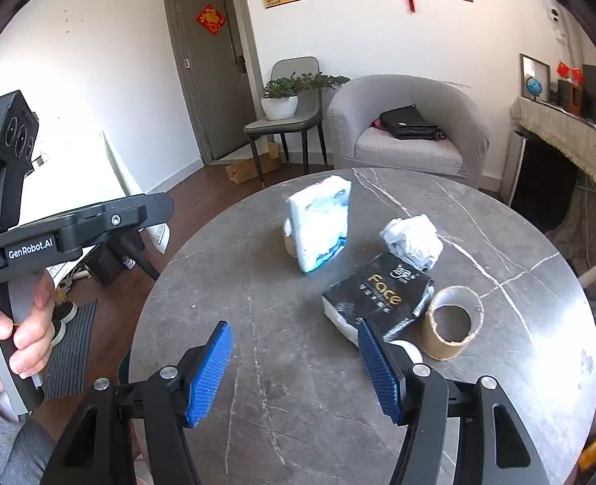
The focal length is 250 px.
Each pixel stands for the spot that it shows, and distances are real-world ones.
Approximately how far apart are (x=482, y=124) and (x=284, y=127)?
0.96 metres

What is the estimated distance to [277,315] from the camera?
18.5 centimetres

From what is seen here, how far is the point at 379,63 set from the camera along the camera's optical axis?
3.744 feet

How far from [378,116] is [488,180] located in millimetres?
851

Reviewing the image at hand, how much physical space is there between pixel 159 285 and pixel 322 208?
0.18 metres

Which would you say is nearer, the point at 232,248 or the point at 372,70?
the point at 232,248

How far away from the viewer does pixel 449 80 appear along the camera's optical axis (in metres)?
1.01

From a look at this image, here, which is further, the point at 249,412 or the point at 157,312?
the point at 157,312

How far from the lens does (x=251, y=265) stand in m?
0.23

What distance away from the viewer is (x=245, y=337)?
0.17 metres

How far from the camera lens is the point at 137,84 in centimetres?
137.8

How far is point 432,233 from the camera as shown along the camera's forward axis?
0.19 meters

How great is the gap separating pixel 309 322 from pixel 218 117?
2.58 metres

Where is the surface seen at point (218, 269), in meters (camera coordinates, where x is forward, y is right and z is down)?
(0.237, -0.080, 0.026)

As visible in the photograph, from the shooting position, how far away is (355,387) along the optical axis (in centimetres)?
13.1

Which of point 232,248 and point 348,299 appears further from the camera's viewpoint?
point 232,248

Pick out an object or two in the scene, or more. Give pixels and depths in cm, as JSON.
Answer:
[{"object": "tissue pack", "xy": [320, 224], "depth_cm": 19.3}, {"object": "cardboard roll", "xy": [451, 322], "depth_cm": 15.2}, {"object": "black wrapper", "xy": [375, 296], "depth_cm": 16.5}]

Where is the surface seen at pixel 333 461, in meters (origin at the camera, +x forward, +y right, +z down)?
(0.095, 0.021, 0.121)
